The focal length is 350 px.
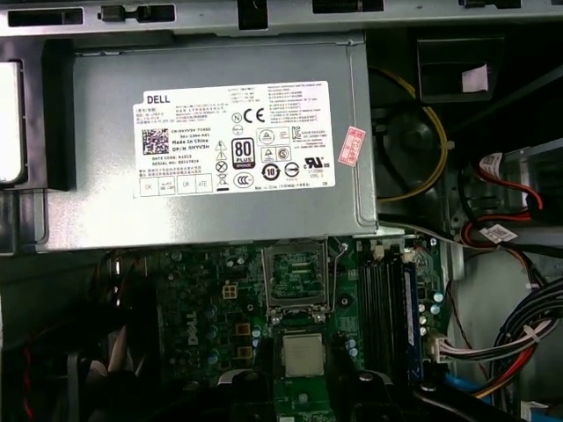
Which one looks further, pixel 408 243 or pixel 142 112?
pixel 408 243

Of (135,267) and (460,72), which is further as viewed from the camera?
(135,267)

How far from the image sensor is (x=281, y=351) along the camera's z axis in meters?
0.270

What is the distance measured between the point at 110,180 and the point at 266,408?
10.0 cm

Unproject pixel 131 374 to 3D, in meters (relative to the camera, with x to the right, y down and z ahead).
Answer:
(-0.078, 0.083, 0.182)

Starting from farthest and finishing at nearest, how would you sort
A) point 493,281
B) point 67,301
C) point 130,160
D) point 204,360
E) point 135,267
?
1. point 493,281
2. point 204,360
3. point 135,267
4. point 67,301
5. point 130,160

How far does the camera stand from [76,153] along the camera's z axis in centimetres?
13.5

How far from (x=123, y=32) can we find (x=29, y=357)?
0.427 ft

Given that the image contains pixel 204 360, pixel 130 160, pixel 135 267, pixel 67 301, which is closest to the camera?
pixel 130 160

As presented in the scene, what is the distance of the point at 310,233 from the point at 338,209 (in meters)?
0.014

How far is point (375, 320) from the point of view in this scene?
272mm

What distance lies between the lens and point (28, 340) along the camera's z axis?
0.144 m

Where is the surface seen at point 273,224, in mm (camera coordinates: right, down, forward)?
(-3, 3, 136)

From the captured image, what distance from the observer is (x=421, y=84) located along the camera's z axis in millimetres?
143

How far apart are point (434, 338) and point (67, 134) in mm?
263

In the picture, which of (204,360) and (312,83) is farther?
(204,360)

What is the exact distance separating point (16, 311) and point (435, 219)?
28.2 cm

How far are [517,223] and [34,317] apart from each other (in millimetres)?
262

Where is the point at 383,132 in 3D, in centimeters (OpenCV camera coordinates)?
(8.6, -6.9, 28.8)

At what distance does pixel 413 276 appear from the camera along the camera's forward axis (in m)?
0.248

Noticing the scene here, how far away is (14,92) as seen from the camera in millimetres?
123

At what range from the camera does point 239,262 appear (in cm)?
26.5

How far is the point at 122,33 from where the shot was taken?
0.128 m
